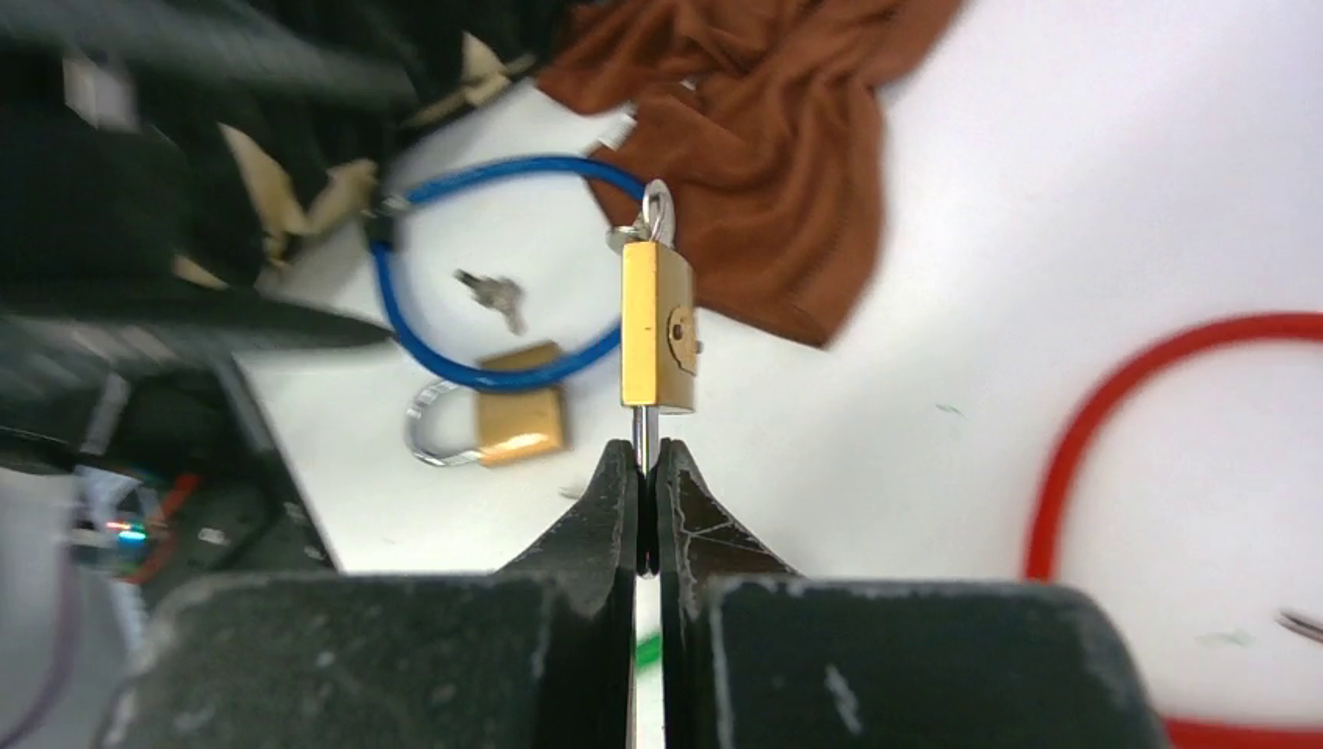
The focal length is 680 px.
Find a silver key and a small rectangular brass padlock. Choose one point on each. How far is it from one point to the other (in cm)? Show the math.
Silver key: at (498, 292), depth ~ 42.8 cm
Small rectangular brass padlock: at (659, 328), depth ~ 12.5 cm
Difference across the image ~ 11.1 cm
Depth difference = 42.8 - 12.5 = 30.3 cm
Distance = sqrt(difference across the image**2 + depth difference**2) = sqrt(11.1**2 + 30.3**2) = 32.3 cm
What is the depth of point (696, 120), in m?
0.398
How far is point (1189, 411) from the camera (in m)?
0.299
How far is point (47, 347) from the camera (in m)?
0.129
